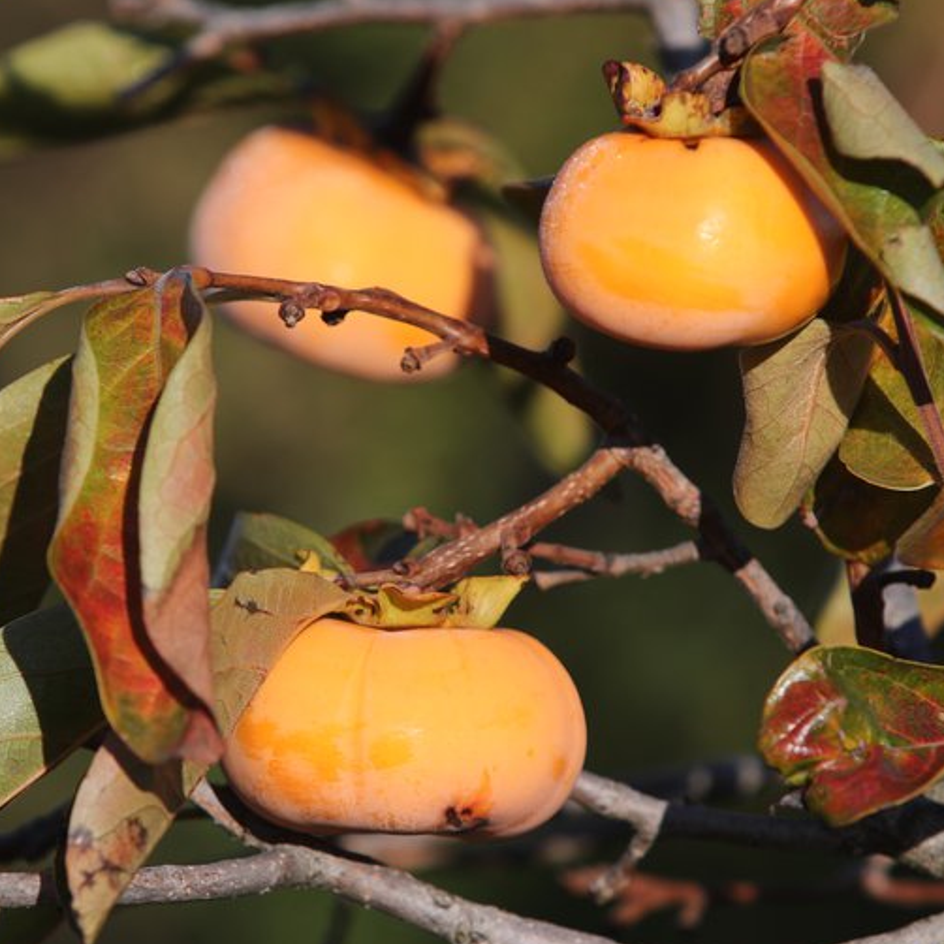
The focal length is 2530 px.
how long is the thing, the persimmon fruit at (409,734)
47 millimetres.
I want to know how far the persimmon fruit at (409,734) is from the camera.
332 millimetres.
